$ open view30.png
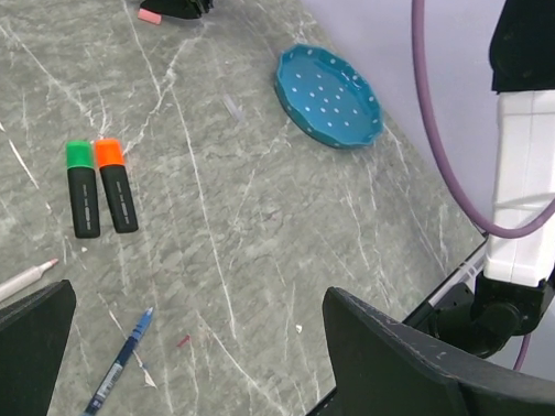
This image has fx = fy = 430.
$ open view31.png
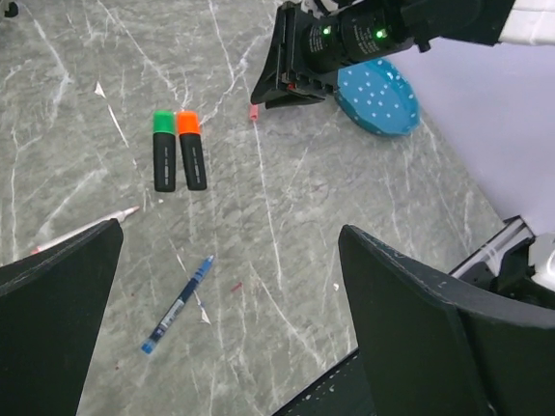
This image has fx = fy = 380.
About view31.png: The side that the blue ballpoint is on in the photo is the left.
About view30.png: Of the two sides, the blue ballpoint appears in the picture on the left.
